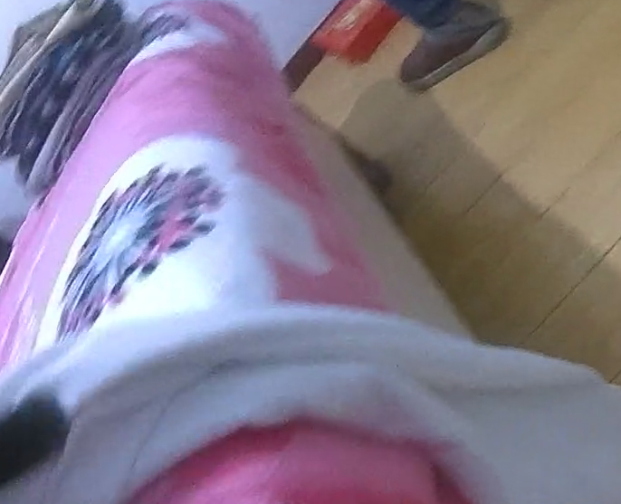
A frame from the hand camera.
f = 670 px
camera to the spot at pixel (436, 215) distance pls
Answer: Around 101.6 cm.
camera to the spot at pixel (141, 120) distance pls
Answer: Around 49.4 cm.
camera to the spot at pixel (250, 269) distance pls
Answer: Around 29.5 cm.
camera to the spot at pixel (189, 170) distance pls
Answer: Around 39.3 cm.
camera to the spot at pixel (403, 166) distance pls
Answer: Around 117.2 cm.
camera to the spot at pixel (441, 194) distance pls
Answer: Around 102.9 cm.
